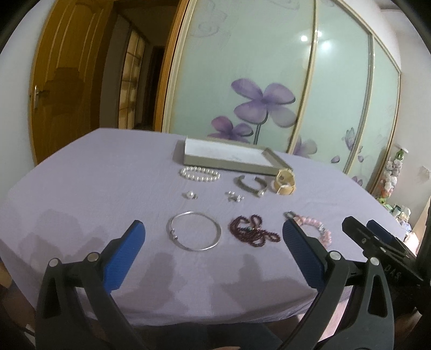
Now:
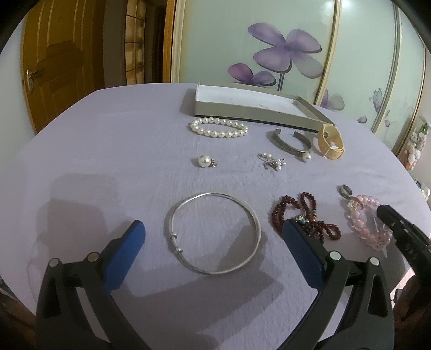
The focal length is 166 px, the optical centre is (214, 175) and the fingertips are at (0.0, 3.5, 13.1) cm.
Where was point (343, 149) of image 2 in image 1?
[294, 186]
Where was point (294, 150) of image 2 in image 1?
[252, 189]
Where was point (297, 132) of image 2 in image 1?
[258, 177]
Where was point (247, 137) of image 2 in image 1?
[219, 181]
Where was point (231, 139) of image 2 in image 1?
[208, 182]
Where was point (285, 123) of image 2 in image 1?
[250, 171]
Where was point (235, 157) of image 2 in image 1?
[210, 193]
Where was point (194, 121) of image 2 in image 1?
[183, 168]
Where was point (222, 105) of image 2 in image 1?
[203, 158]
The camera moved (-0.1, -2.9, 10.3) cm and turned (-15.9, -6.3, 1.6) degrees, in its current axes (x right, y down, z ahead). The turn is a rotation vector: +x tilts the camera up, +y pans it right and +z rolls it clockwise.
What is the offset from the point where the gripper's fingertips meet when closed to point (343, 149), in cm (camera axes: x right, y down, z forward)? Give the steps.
Match in image 1: (294, 186)
Lens distortion: too large to triangulate
Depth: about 21.2 cm
Right of the camera: about 21.5 cm
Down from the camera: about -4.4 cm
Offset = (right, down, depth) - fingertips = (21.5, -4.4, 21.2) - (0.0, 3.5, 13.1) = (21.5, -7.9, 8.1) cm
Is that point where the fingertips would close? no
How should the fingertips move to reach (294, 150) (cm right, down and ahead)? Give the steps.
Match in image 1: (252, 189)
Lens distortion: too large to triangulate
Depth: about 20.7 cm
Right of the camera: about 10.9 cm
Down from the camera: about -3.5 cm
Offset = (right, down, depth) - fingertips = (10.9, -3.5, 20.7) - (0.0, 3.5, 13.1) = (10.9, -7.0, 7.6) cm
Is that point where the fingertips would close? no
